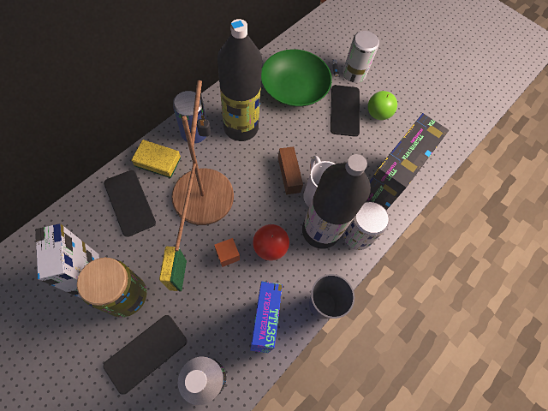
- farther of point [342, 107] and the sponge seen at [173, 269]: point [342, 107]
- depth gap the bowl seen at [296, 77] vs the phone seen at [145, 354] (cm): 30
- viewer distance to the block seen at [290, 170] (cm): 89
- point [456, 398] distance to camera (cm): 158
- point [414, 131] depth from viewpoint (cm): 78
- relative depth point [313, 80] wrt point [178, 182] (cm): 15
- the bowl seen at [296, 77] to the phone seen at [145, 354] straight line (cm): 77
